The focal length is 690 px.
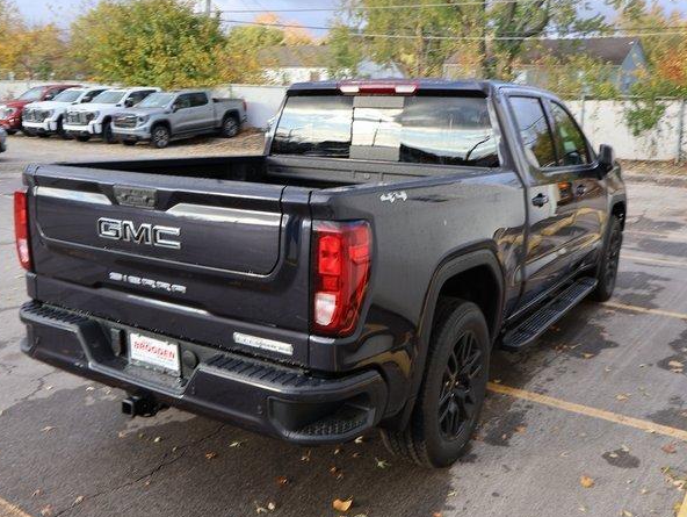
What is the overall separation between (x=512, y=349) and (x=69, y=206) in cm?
266

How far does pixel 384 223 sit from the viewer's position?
279 centimetres

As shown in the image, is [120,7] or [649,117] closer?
[649,117]

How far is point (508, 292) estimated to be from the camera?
406 cm

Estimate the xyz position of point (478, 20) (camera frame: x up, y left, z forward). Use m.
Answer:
(10.04, -5.70, 29.20)

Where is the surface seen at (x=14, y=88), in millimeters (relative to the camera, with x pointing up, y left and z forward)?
(9146, 17761, 37086)

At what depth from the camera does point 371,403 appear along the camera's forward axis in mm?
2850

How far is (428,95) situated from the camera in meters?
4.27

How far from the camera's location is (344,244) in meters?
2.60

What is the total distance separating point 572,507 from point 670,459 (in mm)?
826

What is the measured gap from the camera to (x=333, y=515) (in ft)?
10.4

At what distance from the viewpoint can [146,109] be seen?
22.3 m

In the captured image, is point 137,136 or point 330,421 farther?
point 137,136

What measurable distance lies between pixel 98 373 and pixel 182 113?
833 inches

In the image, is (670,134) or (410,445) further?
(670,134)

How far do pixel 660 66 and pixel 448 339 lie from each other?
67.1ft

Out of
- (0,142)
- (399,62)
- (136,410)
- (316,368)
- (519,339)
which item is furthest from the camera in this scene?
(399,62)

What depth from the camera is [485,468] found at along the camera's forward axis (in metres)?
3.61

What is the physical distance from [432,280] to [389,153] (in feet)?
5.02

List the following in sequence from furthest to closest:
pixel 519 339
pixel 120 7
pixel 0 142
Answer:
pixel 120 7
pixel 0 142
pixel 519 339

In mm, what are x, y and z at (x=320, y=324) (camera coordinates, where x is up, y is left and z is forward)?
(-254, 87, 2659)

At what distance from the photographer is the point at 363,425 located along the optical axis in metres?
2.79

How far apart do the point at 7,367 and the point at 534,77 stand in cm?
2686
